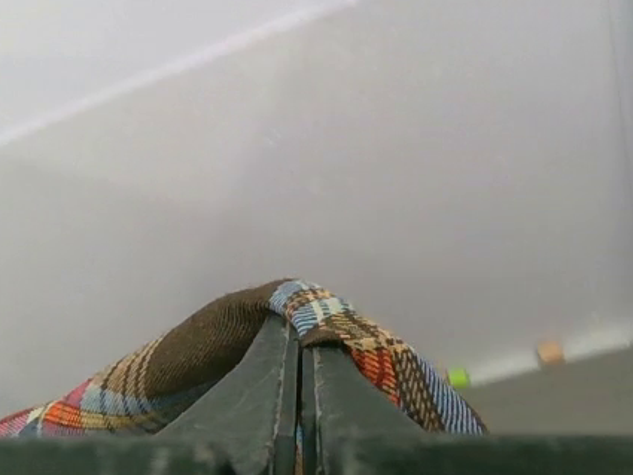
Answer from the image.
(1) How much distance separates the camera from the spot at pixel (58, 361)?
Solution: 101.1 centimetres
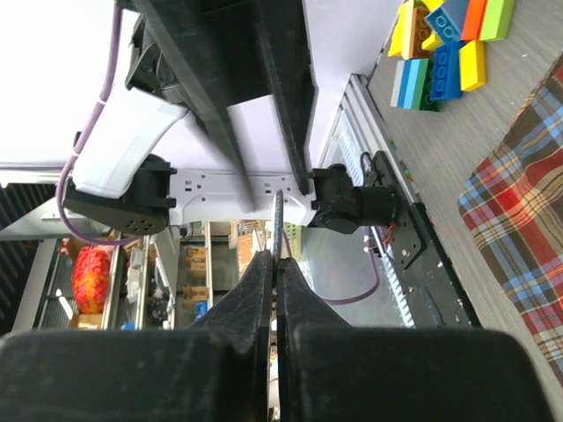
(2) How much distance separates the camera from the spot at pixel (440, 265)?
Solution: 48.9 centimetres
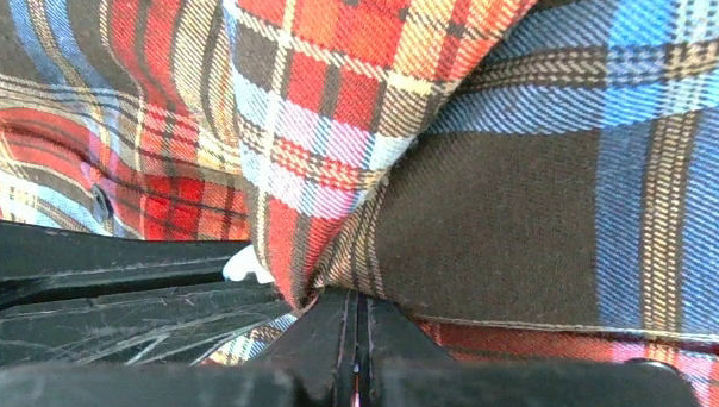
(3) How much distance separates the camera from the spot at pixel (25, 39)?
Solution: 14.8 centimetres
